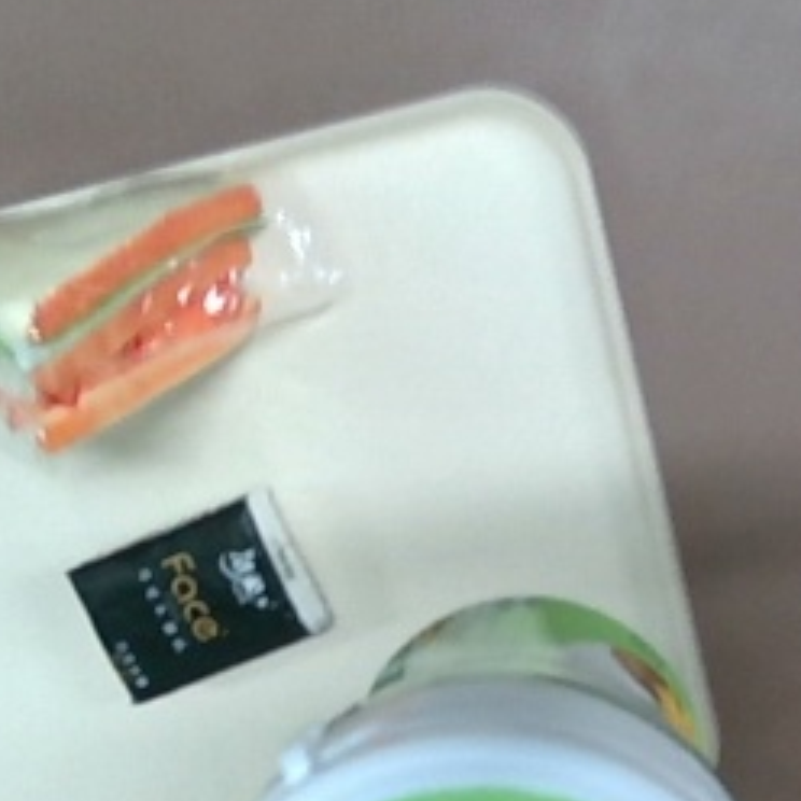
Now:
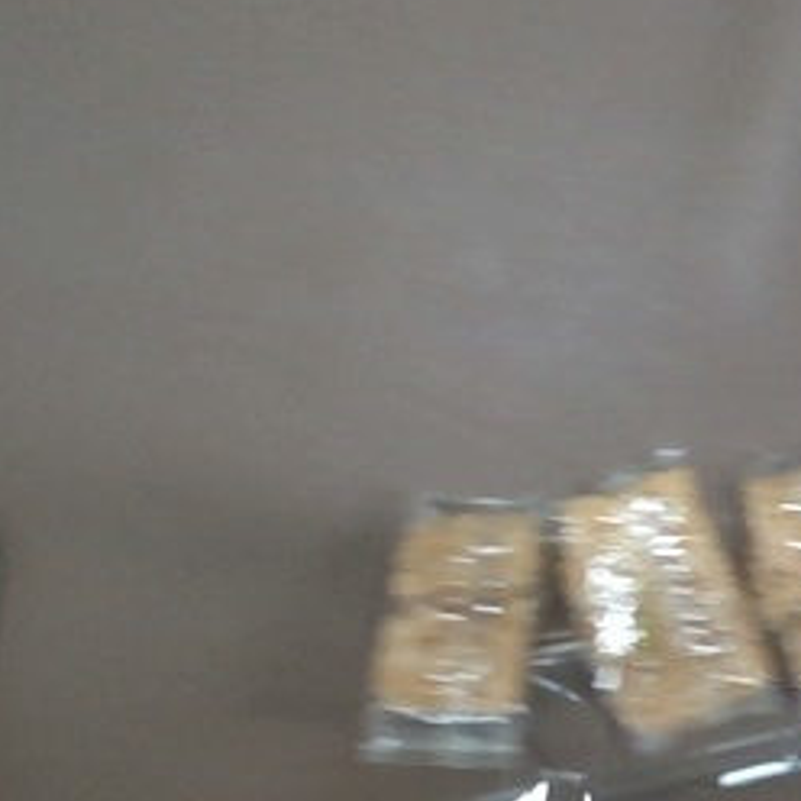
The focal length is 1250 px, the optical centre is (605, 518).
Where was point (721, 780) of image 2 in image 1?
out of view
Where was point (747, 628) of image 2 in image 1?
out of view
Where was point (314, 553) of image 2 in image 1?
out of view
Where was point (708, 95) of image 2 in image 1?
out of view
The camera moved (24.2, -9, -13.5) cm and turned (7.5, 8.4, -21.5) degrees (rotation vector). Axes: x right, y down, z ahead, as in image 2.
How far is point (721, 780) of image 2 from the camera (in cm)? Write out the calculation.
Match in image 1: out of view, so can't triangulate
Depth by eye ≈ 57.8 cm
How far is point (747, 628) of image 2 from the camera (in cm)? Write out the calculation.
Match in image 1: out of view, so can't triangulate
Depth by eye ≈ 52.4 cm
